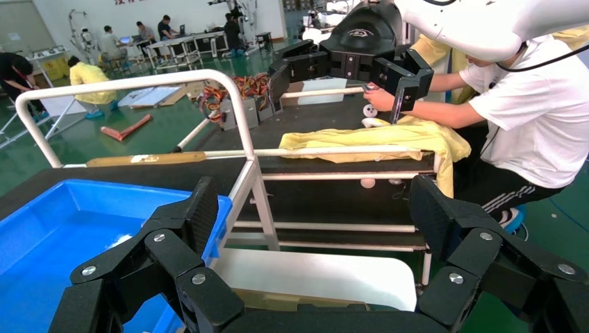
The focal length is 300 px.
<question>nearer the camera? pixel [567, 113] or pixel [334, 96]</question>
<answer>pixel [567, 113]</answer>
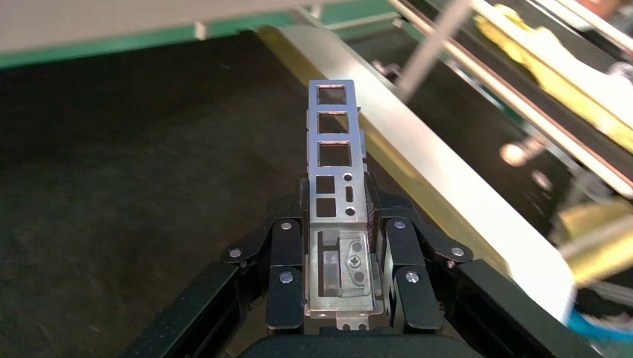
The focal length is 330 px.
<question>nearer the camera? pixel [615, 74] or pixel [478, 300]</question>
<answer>pixel [478, 300]</answer>
